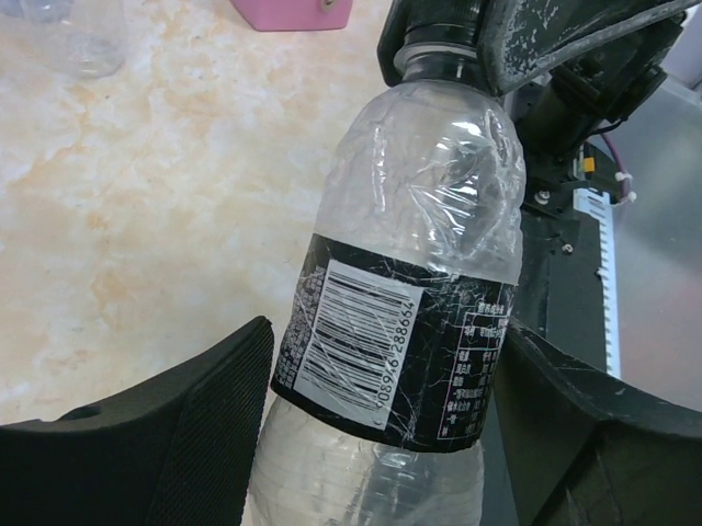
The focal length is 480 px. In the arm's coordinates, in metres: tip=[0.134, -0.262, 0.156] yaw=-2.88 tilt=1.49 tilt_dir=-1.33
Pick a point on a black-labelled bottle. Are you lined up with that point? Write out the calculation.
Black-labelled bottle: at (425, 208)
Going straight down, the gripper lands at: (381, 324)
Error right in the picture ≈ -0.008 m (measured in the arm's xy plane; from this camera angle, the point appears right of the landing spot)
Error up in the picture ≈ -0.001 m
Picture right, in the arm's axes = (cos(yaw), sin(yaw)) = (cos(-2.88), sin(-2.88)) = (-0.966, -0.259)
Picture up, in the arm's axes = (-sin(yaw), cos(yaw)) = (0.259, -0.966)
Move = error right × picture right + error up × picture up = -0.008 × (-0.966, -0.259) + (-0.001) × (0.259, -0.966) = (0.007, 0.003) m
Target = tip + move = (0.134, -0.262) + (0.007, 0.003) = (0.141, -0.259) m
Distance to move = √(0.007² + 0.003²) = 0.008 m
Lined up (within 0.02 m)? 0.008 < 0.02, so yes
